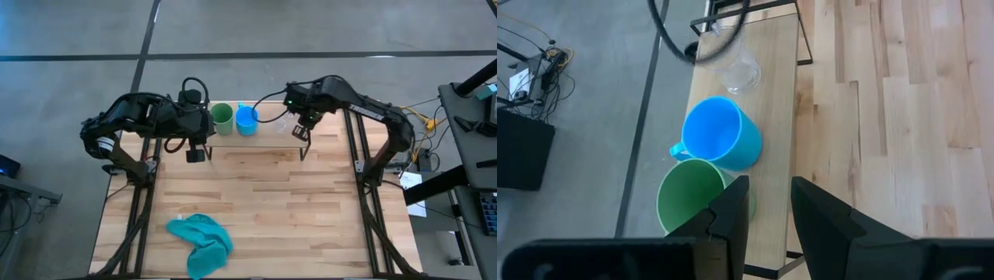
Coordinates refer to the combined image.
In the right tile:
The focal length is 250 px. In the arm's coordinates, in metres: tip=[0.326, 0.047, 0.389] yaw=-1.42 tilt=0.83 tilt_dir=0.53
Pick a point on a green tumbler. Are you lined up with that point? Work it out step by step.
Green tumbler: at (691, 204)
Going straight down, the gripper lands at: (838, 236)
Error right in the picture ≈ -0.152 m
Error up in the picture ≈ 0.029 m
Picture right, in the arm's axes = (cos(yaw), sin(yaw)) = (cos(-1.42), sin(-1.42)) = (0.150, -0.989)
Picture up, in the arm's axes = (-sin(yaw), cos(yaw)) = (0.989, 0.150)
Move = error right × picture right + error up × picture up = -0.152 × (0.150, -0.989) + 0.029 × (0.989, 0.150) = (0.006, 0.155) m
New position = tip + move = (0.326, 0.047) + (0.006, 0.155) = (0.332, 0.202) m
Length of the move = √(0.006² + 0.155²) = 0.155 m
Lined up (within 0.02 m)? 0.155 ≥ 0.02, so no
